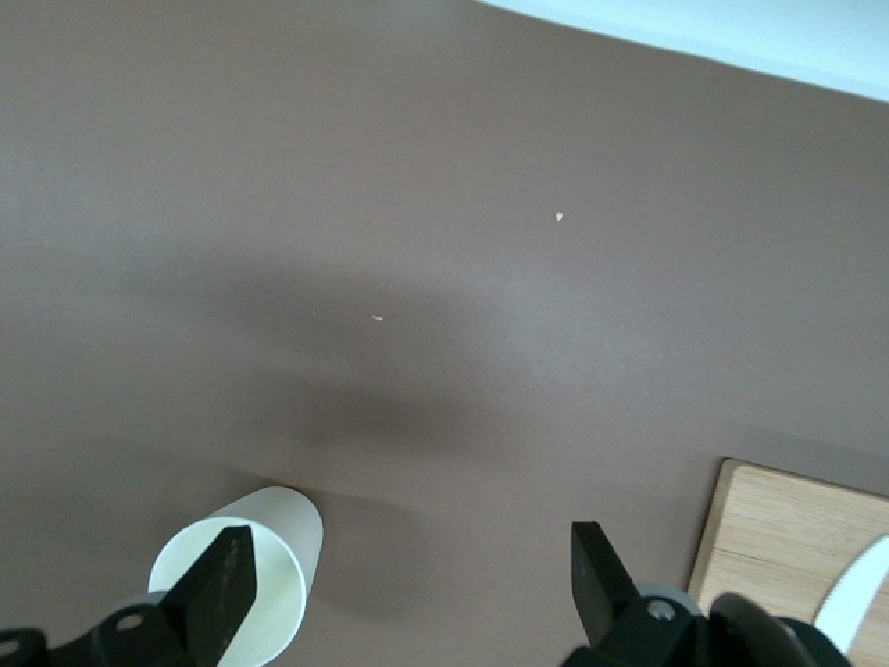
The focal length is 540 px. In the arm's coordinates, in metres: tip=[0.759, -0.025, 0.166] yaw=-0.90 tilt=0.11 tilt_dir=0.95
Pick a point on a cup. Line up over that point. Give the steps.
Cup: pixel (282, 517)
Spot straight below the gripper: (435, 429)
Gap right in the picture ≈ -0.078 m
Gap up in the picture ≈ -0.037 m
Picture right, in the arm's axes = (cos(yaw), sin(yaw)) = (cos(-0.90), sin(-0.90)) = (0.622, -0.783)
Picture up, in the arm's axes = (-sin(yaw), cos(yaw)) = (0.783, 0.622)
Move = gap right · picture right + gap up · picture up = -0.078 · (0.622, -0.783) + (-0.037) · (0.783, 0.622) = (-0.077, 0.038) m
Goal = tip + move = (0.759, -0.025) + (-0.077, 0.038) = (0.682, 0.013) m
Length of the move = √((-0.077)² + 0.038²) = 0.086 m
Lined up before moving (within 0.02 m)? 0.086 ≥ 0.02, so no
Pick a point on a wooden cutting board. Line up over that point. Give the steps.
Wooden cutting board: pixel (782, 534)
Spot straight below the gripper: (435, 429)
Gap right in the picture ≈ 0.204 m
Gap up in the picture ≈ -0.061 m
Picture right, in the arm's axes = (cos(yaw), sin(yaw)) = (cos(-0.90), sin(-0.90)) = (0.622, -0.783)
Picture up, in the arm's axes = (-sin(yaw), cos(yaw)) = (0.783, 0.622)
Move = gap right · picture right + gap up · picture up = 0.204 · (0.622, -0.783) + (-0.061) · (0.783, 0.622) = (0.079, -0.198) m
Goal = tip + move = (0.759, -0.025) + (0.079, -0.198) = (0.838, -0.223) m
Length of the move = √(0.079² + (-0.198)²) = 0.213 m
Lined up before moving (within 0.02 m)? 0.213 ≥ 0.02, so no
